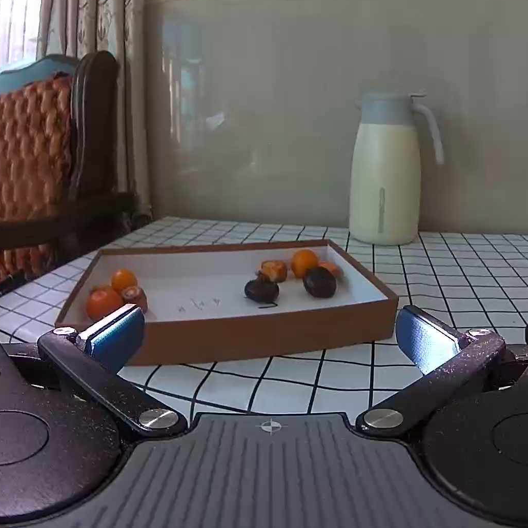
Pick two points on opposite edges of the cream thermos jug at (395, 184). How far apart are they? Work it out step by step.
True size ≈ 27.4 cm
Opposite edges: (392, 246), (401, 92)
Size in pixels = sqrt((401 - 392)^2 + (246 - 92)^2) = 154 px
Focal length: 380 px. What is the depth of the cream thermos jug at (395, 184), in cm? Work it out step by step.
Distance from the camera = focal length * true size / size in pixels = 380 * 27.4 / 154 = 67.6 cm
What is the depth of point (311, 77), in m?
0.780
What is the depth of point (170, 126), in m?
0.886
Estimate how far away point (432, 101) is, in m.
0.725
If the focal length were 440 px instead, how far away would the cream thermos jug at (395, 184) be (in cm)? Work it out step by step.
Distance from the camera = focal length * true size / size in pixels = 440 * 27.4 / 154 = 78.3 cm
